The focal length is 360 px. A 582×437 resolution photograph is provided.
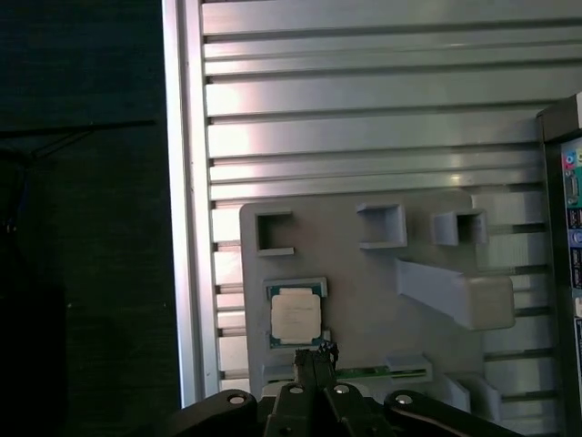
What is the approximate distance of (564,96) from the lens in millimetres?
345

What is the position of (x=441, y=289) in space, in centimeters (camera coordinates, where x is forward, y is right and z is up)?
(23.3, 9.8, -4.3)

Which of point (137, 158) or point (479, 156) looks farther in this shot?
point (137, 158)

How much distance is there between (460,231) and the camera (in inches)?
12.86

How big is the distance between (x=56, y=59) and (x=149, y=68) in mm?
320

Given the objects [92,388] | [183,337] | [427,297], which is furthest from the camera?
[92,388]

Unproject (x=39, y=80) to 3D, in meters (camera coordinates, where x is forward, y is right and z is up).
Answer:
(1.199, -0.843, 0.480)

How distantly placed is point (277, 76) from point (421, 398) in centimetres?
31.0

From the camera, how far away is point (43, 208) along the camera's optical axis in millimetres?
1180

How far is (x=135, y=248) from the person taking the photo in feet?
3.841

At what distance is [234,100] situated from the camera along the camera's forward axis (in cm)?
34.4

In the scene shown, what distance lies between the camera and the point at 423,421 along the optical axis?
101 mm

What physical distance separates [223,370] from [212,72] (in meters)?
0.283

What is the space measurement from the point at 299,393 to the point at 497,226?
30.9cm

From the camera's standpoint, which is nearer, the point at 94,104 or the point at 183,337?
the point at 183,337

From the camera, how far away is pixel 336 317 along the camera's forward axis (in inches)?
13.09

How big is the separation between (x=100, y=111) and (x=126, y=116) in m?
0.092

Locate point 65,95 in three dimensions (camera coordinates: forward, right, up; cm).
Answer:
(119.6, -75.4, 43.0)

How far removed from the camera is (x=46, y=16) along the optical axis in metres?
1.203

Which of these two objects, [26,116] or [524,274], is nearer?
[524,274]

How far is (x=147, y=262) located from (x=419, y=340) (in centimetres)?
101.8

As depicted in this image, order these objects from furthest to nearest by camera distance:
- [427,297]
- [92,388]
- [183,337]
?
[92,388]
[183,337]
[427,297]

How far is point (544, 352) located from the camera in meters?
0.339
